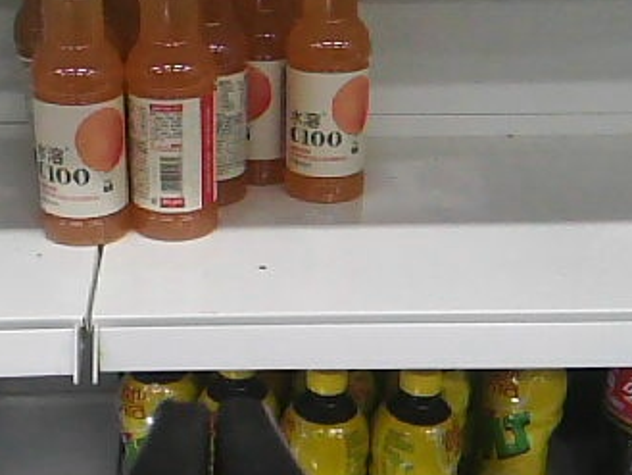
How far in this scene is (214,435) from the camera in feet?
0.350

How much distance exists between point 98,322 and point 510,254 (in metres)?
0.287

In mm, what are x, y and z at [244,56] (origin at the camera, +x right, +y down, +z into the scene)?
(-53, -134, 702)

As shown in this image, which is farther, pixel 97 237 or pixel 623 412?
pixel 623 412

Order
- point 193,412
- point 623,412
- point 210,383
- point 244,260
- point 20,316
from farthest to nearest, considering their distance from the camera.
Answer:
point 623,412
point 210,383
point 244,260
point 20,316
point 193,412

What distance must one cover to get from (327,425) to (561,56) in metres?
0.416

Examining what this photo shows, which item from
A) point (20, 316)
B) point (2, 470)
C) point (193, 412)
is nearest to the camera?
point (193, 412)

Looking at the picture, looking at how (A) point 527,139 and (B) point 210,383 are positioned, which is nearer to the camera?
(B) point 210,383

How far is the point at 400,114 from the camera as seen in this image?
2.944 feet

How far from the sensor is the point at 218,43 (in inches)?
26.21

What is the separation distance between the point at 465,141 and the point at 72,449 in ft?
1.572

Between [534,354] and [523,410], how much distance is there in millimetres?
205

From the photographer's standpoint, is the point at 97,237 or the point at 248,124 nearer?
the point at 97,237

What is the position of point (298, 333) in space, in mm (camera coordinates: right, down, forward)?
(-11, 59, 580)

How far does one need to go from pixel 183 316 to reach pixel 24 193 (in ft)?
0.783

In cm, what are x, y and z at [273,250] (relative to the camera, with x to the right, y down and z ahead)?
(-3.0, 1.0, 66.5)

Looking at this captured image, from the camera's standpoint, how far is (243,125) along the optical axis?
2.379 ft

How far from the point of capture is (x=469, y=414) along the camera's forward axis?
0.827 m

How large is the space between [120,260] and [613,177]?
1.383 ft

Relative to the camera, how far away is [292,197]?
2.483ft

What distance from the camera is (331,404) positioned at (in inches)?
27.69

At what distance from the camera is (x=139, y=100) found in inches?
24.77

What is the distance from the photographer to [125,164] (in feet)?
2.147
